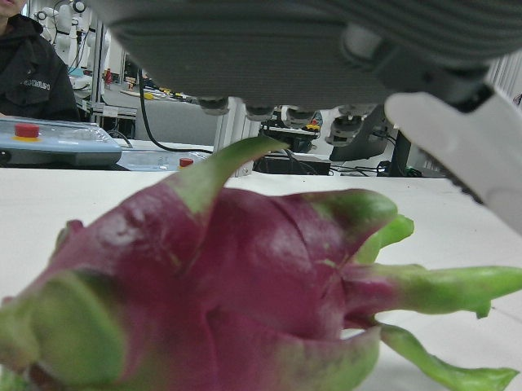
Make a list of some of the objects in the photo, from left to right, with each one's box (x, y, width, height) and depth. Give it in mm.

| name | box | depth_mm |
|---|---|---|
| red dragon fruit | [0, 138, 522, 253] | 104 |
| red emergency stop button | [15, 123, 24, 15] | 493 |

